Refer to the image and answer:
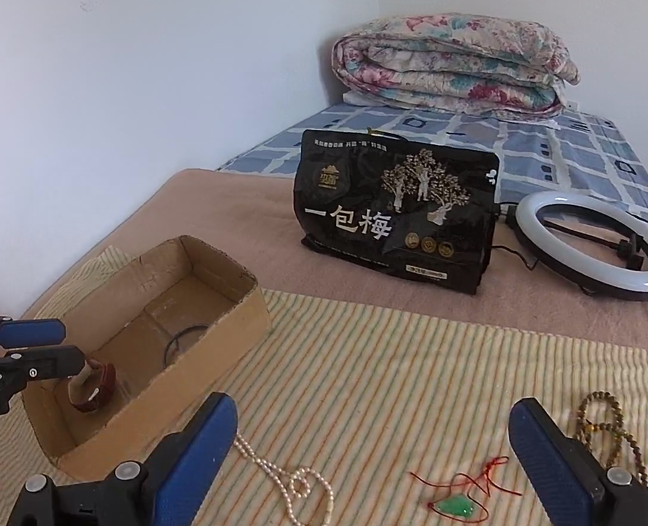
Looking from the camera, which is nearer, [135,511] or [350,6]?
[135,511]

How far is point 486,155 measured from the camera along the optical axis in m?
0.311

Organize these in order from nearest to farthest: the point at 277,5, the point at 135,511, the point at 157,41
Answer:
1. the point at 135,511
2. the point at 157,41
3. the point at 277,5

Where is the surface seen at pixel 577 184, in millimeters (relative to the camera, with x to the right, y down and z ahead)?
(493, -169, 588)

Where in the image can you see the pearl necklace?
(302, 494)

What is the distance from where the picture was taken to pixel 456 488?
0.212m

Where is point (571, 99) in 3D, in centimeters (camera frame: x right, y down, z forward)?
(96.1, -69.4, 112.0)

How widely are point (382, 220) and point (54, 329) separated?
33.4cm

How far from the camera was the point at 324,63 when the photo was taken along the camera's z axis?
1.087 meters

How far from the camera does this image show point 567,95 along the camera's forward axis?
1.119 metres

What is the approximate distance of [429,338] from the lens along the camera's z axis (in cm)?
32.9

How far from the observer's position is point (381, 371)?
30.6cm

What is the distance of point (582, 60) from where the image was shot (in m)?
1.003

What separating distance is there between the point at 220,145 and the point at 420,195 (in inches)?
24.09

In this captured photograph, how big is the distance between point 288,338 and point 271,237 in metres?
0.194

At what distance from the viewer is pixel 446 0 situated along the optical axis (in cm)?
113.6

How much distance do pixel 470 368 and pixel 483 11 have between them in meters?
1.446

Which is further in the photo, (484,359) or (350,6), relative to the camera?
(350,6)
